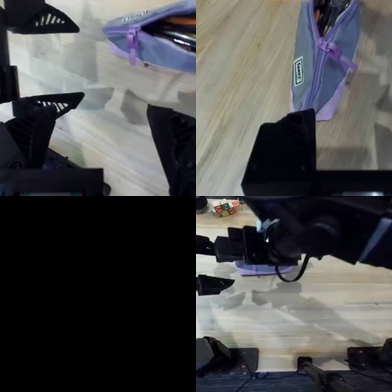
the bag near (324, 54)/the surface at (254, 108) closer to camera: bag near (324, 54)
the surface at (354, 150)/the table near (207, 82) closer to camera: surface at (354, 150)
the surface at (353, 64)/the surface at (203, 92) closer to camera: surface at (353, 64)
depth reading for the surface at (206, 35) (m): 0.384
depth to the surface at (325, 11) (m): 0.337
